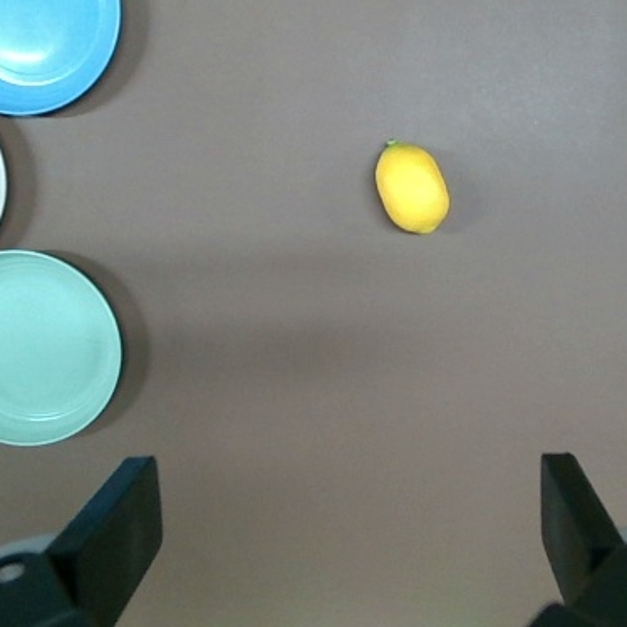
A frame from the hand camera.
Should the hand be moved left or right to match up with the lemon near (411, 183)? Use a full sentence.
For alignment with the lemon near (411, 183), the direction of travel is right.
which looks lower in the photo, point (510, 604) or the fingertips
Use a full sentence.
Point (510, 604) is lower in the photo.
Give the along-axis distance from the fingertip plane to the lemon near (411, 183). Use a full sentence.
The along-axis distance from the fingertips to the lemon near (411, 183) works out to 422mm.
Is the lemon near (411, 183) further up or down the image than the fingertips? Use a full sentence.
In the image, the lemon near (411, 183) appears further up.
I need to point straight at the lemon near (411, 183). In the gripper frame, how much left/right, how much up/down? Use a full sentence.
The sideways and vertical offset from the gripper's axis to the lemon near (411, 183) is 30mm right and 50mm up.
